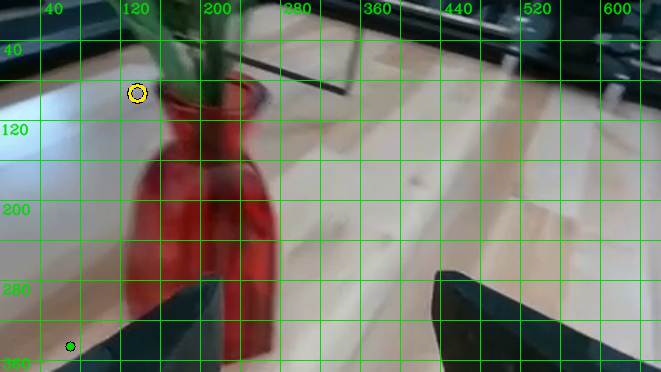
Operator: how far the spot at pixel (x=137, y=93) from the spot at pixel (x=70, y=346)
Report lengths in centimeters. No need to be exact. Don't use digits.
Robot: twenty-six centimetres
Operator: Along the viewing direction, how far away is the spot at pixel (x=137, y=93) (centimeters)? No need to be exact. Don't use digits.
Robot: forty-two centimetres
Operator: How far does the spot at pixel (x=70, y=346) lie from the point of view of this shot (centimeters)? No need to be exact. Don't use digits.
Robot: twenty-one centimetres
